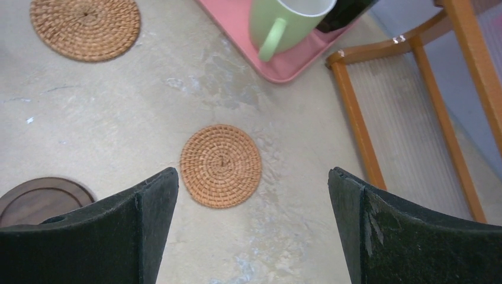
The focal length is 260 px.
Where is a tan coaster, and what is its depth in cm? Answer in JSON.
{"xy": [220, 163], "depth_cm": 30.6}
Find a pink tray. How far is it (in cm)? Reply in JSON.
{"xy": [279, 70], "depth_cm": 35.0}
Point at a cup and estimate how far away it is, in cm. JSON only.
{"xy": [285, 20], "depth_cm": 26.0}
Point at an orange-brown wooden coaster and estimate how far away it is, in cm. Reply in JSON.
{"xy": [46, 197], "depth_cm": 24.9}
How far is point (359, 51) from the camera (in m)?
0.354
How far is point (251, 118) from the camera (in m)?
0.332
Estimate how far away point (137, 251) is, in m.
0.098
